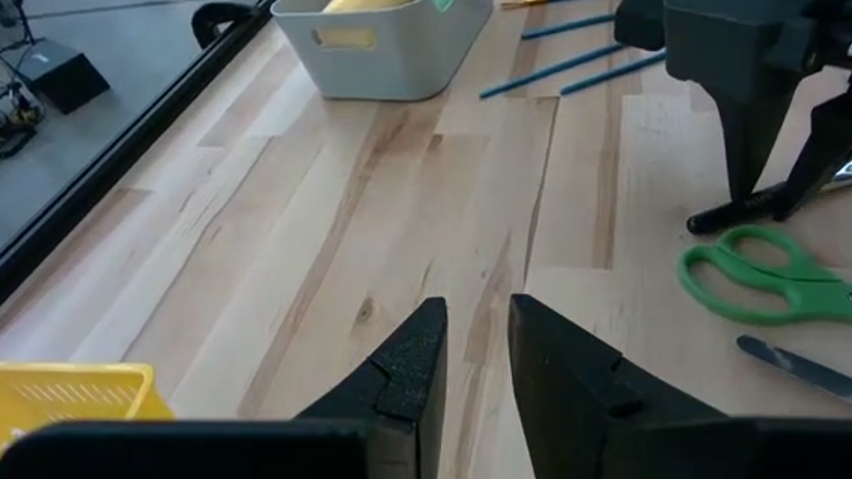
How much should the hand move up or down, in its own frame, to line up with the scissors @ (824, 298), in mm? 46 millimeters down
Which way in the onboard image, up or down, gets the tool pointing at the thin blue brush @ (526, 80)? Up
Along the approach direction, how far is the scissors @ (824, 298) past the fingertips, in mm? 95 millimeters
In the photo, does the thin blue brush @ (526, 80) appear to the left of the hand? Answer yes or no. No
